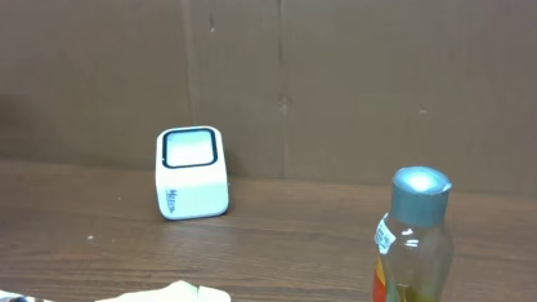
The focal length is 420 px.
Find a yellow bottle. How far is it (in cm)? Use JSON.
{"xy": [412, 239], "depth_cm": 23.6}
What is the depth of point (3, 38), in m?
0.693
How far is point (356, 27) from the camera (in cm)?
53.8
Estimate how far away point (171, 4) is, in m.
0.590
